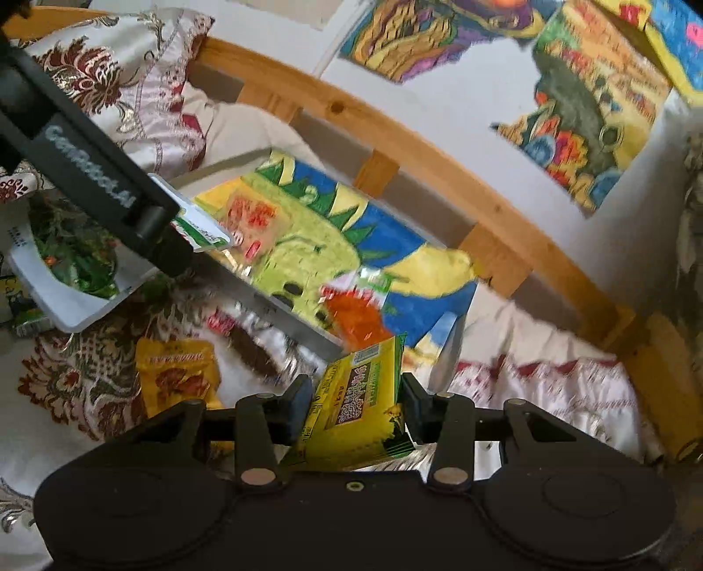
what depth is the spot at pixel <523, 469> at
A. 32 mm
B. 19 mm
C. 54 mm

C.

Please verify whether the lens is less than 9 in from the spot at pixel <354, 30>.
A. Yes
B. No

B.

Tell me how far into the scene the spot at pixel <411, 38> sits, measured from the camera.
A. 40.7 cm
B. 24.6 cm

A.

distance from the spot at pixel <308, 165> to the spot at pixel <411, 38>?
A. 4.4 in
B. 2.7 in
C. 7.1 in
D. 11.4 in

D.

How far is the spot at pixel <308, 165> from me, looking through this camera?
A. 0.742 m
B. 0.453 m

B.

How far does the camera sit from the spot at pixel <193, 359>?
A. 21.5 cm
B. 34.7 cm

A.

